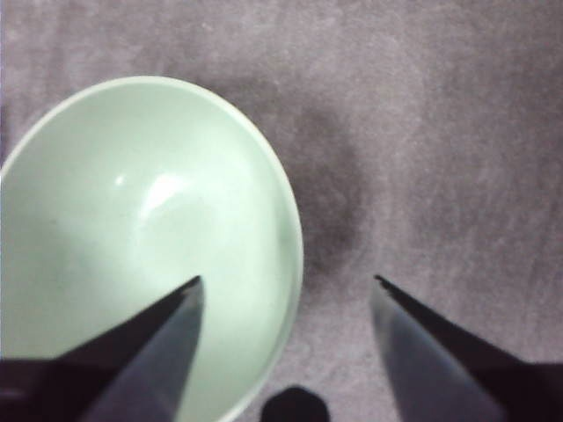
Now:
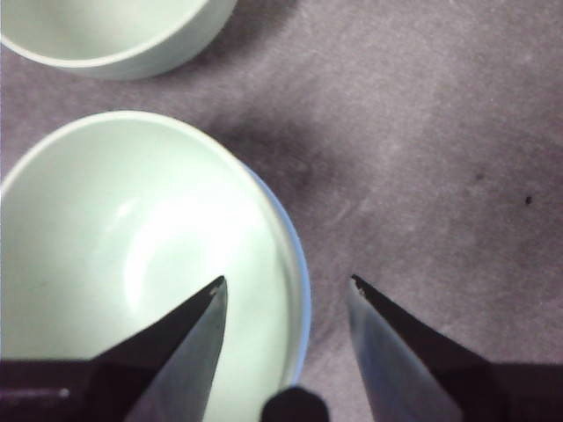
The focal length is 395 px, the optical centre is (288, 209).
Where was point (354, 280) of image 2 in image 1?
on the gripper
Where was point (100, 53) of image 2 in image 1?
out of view
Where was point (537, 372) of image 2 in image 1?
on the gripper
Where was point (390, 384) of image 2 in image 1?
on the gripper
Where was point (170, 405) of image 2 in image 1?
on the gripper
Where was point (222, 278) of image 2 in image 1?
on the gripper
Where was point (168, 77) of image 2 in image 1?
out of view
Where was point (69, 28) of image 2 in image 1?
out of view
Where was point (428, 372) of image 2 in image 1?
on the gripper
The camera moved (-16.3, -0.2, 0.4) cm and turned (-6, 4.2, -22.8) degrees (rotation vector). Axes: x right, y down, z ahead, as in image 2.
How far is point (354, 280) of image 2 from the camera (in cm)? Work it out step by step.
Same point in image 1: it moves with the camera, so can't triangulate
Estimated depth: about 12.8 cm
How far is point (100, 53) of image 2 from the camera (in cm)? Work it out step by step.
Same point in image 1: out of view, so can't triangulate
Estimated depth: about 21.6 cm
